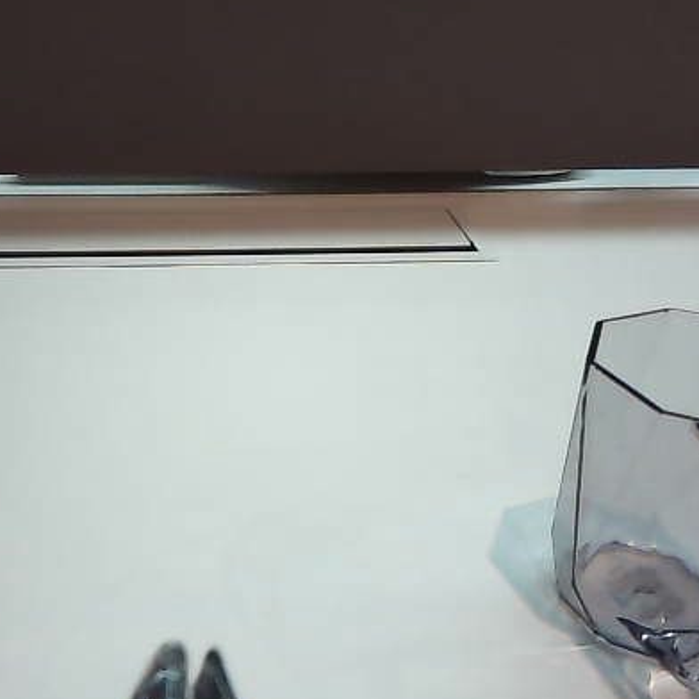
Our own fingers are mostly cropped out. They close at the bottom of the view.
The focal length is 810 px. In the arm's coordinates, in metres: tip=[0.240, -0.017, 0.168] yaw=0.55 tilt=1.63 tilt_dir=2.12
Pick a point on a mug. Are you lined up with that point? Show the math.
Mug: at (694, 501)
Where the gripper would land if lowered vertically: below the picture
Offset right in the picture: about 0.128 m
Offset up in the picture: about 0.125 m
Picture right, in the arm's axes = (cos(yaw), sin(yaw)) = (cos(0.55), sin(0.55)) = (0.853, 0.523)
Picture up, in the arm's axes = (-sin(yaw), cos(yaw)) = (-0.523, 0.853)
Move = offset right * picture right + offset up * picture up = 0.128 * (0.853, 0.523) + 0.125 * (-0.523, 0.853) = (0.044, 0.174) m
New position = tip + move = (0.240, -0.017) + (0.044, 0.174) = (0.284, 0.157) m
Distance to move = sqrt(0.044^2 + 0.174^2) = 0.179 m
Lined up (within 0.02 m)? 0.179 >= 0.02, so no
